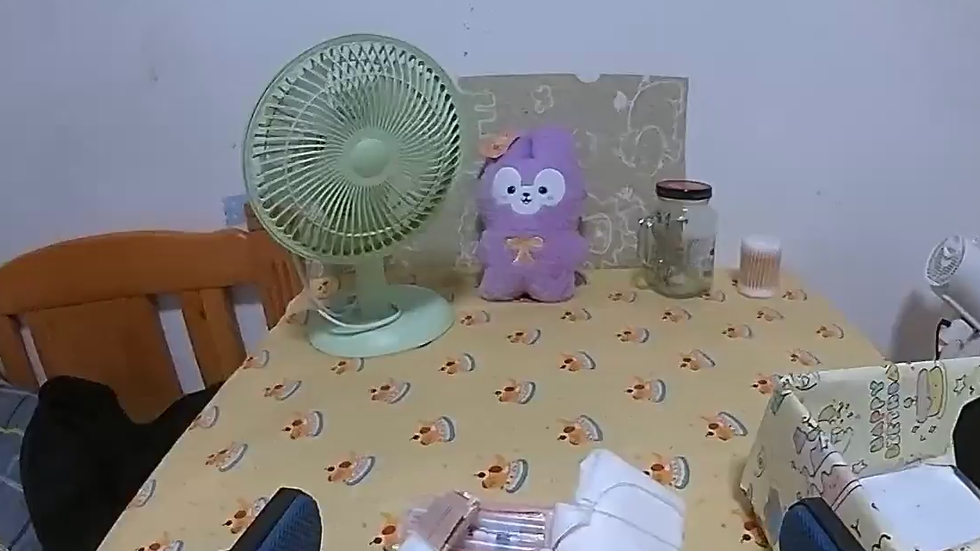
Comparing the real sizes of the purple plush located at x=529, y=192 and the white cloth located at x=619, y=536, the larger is the purple plush.
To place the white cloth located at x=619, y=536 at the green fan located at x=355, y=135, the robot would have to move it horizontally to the left in the image.
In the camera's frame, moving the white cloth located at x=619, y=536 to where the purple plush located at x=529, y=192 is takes 60 mm left, 279 mm up and 377 mm forward.
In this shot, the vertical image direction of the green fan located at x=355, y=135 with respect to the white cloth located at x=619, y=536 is up.
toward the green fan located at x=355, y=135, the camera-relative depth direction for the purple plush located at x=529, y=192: closer
